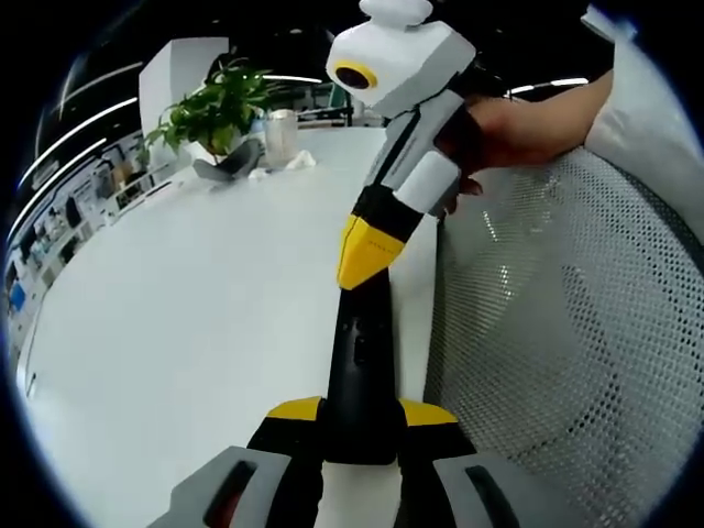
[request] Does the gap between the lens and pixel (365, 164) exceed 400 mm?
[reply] Yep.
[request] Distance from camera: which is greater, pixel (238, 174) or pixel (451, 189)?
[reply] Pixel (238, 174).
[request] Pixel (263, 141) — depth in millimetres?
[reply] 453 mm.
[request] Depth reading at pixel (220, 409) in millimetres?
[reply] 112 mm.
